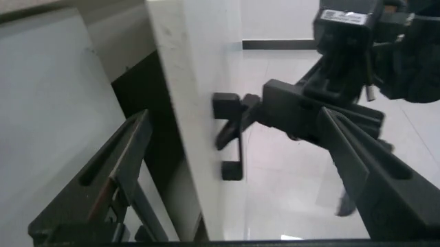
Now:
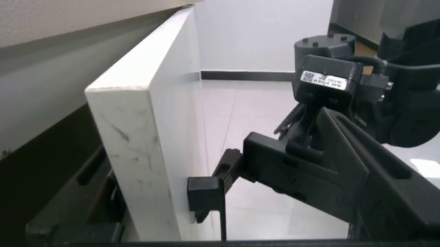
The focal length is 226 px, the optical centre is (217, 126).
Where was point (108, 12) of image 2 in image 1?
out of view
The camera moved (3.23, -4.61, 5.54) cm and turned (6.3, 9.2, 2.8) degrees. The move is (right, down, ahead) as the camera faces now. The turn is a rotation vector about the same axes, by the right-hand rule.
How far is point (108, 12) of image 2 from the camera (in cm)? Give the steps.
In image 1: out of view, so can't triangulate
Depth: about 18.2 cm
